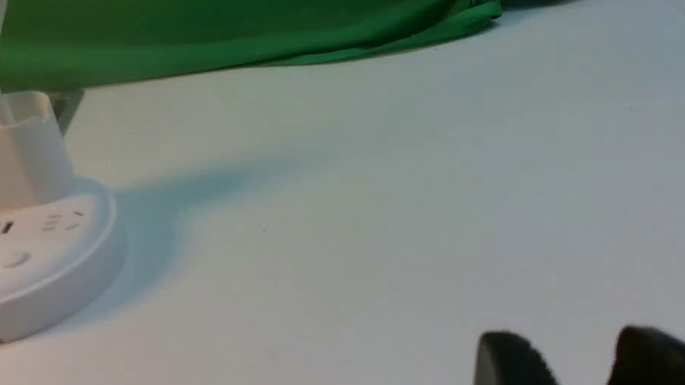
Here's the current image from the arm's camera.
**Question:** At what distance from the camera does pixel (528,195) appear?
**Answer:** 0.43 metres

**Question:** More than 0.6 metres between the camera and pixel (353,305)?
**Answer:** No

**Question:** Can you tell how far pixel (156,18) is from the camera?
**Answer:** 0.62 metres

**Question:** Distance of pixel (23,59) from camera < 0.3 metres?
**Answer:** No

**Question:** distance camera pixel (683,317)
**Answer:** 0.33 metres

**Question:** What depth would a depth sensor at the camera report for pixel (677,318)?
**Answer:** 0.33 metres

